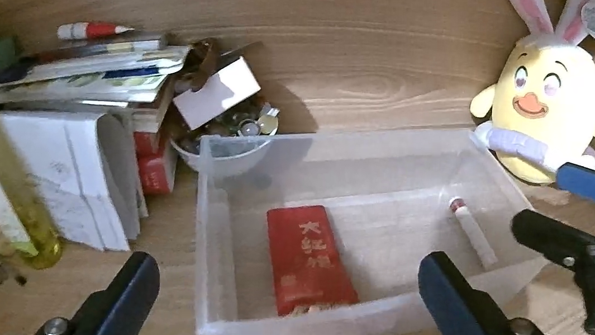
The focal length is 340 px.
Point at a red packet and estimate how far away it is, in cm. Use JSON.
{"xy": [309, 273], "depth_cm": 24.2}
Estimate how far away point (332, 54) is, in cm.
36.2
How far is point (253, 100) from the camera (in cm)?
34.9
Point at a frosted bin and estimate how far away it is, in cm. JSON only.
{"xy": [387, 187], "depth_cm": 33.7}
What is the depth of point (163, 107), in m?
0.276
